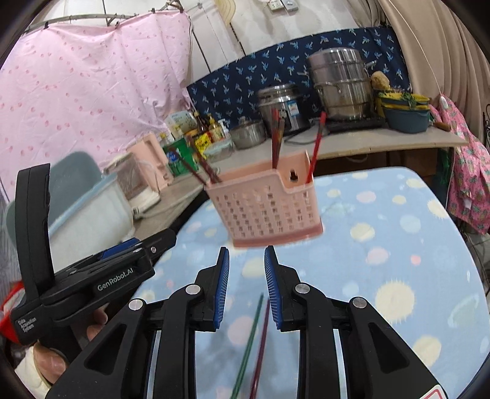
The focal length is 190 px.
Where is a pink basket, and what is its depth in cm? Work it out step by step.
Location: (262, 208)
Endpoints: (220, 215), (315, 192)
Size in pixels = √((315 - 220)² + (215 - 192)²) = 98 px
Actual size ≈ 17.6 cm
Depth = focal length × actual size / size in pixels = 190 × 17.6 / 98 = 34.1 cm
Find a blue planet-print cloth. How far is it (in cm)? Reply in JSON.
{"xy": [390, 245], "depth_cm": 23.9}
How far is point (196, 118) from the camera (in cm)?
107.6
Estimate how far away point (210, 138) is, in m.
1.100
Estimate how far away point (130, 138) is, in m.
0.763
